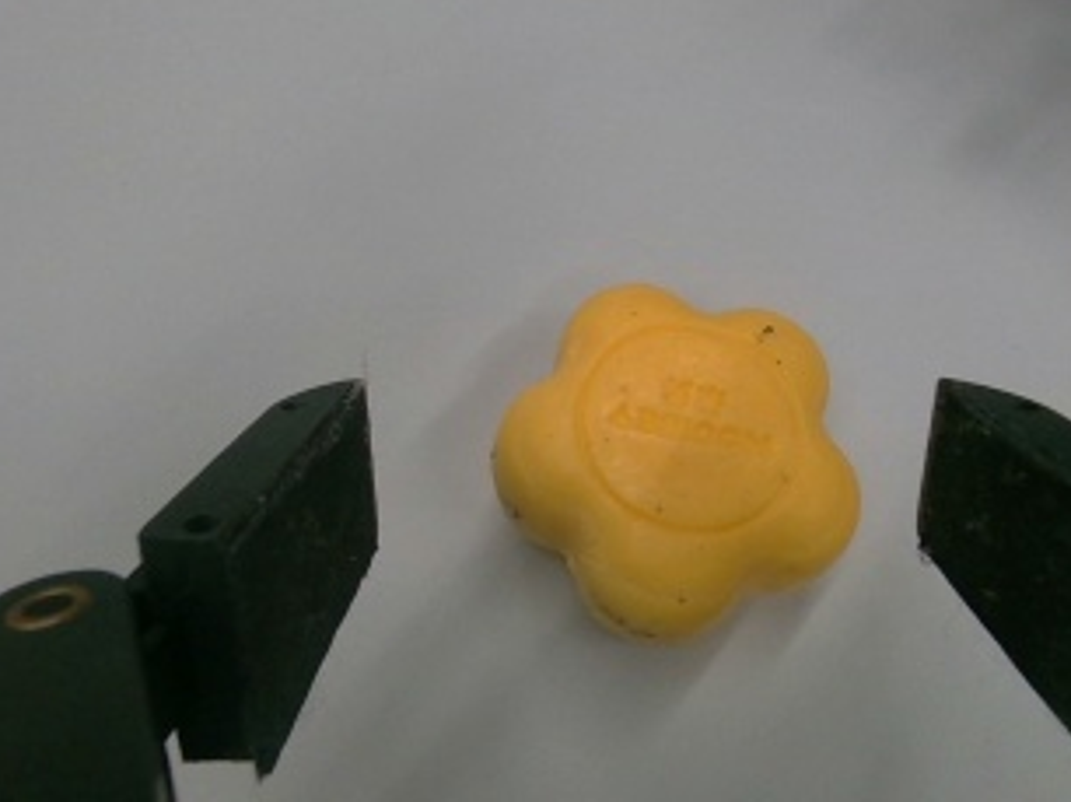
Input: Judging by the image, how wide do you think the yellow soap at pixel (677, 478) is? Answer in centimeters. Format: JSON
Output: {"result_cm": 6.0}
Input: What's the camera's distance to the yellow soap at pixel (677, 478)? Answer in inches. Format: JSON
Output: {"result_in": 4.8}
